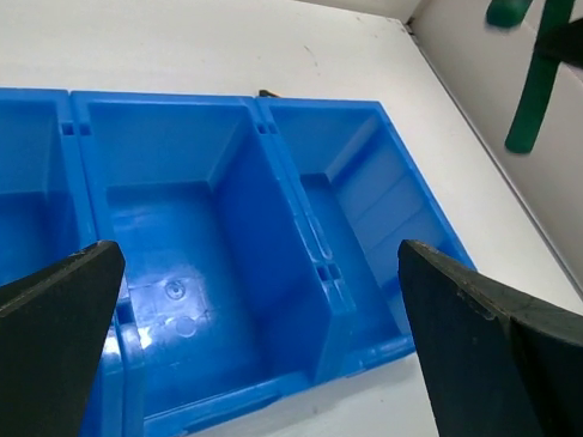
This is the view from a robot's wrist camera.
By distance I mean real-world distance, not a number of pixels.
- Work out how far the spot at [36, 268] is from the spot at [451, 328].
- The distance is about 34.2 centimetres.
- For this photo, is the spot at [246, 225] or the spot at [451, 328] closer to the camera?
- The spot at [451, 328] is nearer.
- Is the camera more than 20 centimetres away from the spot at [64, 183]?
- yep
- Give the depth of the spot at [506, 230] relative to the camera.
- Roughly 66.1 centimetres.
- What's the range from the camera to the spot at [404, 119]?
- Close to 69.6 centimetres.
- Quick sanity check: the spot at [332, 74] more than 100 centimetres out from the camera?
- nope
- Camera distance of the spot at [36, 268]?
- Its depth is about 35.7 centimetres.
- Measure the spot at [64, 183] to the spot at [506, 230], straight line.
- That's roughly 57.7 centimetres.
